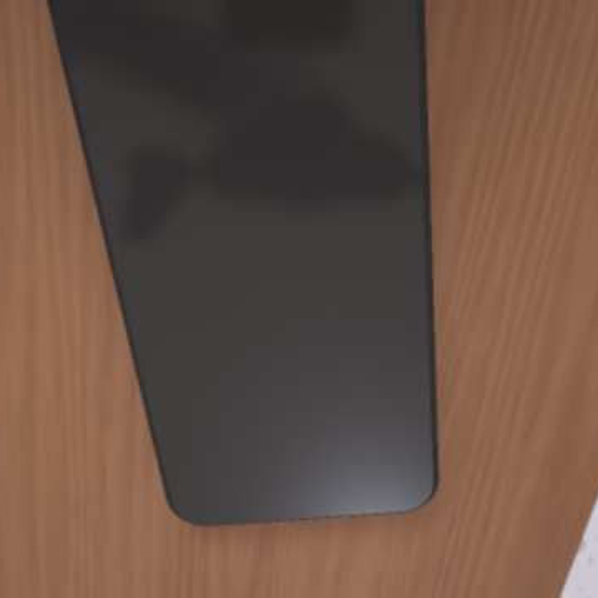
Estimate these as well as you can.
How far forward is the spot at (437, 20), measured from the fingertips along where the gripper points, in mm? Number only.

75

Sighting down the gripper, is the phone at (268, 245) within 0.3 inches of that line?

nope

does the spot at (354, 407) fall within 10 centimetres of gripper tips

yep

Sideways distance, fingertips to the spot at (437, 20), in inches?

1.1 right

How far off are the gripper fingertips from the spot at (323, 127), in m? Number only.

0.080

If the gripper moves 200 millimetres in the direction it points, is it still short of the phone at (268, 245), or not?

nope

